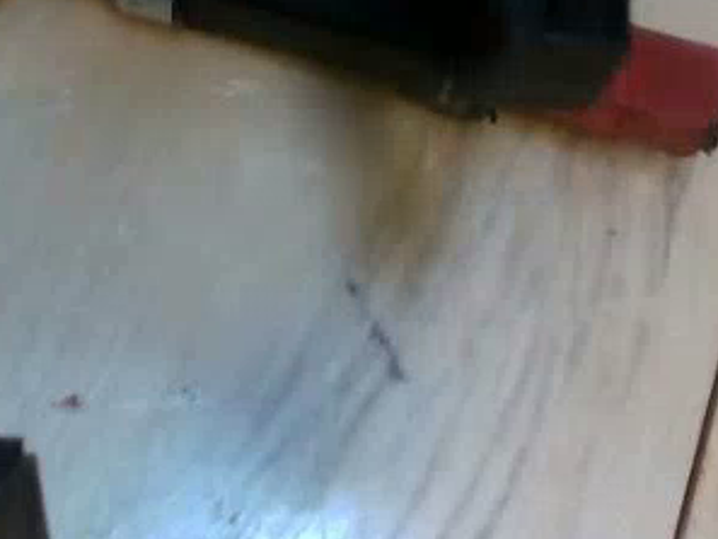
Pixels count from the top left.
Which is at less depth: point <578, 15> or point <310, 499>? Point <578, 15>
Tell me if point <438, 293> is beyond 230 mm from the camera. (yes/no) Yes
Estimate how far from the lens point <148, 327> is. 297 mm
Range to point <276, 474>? 292 mm
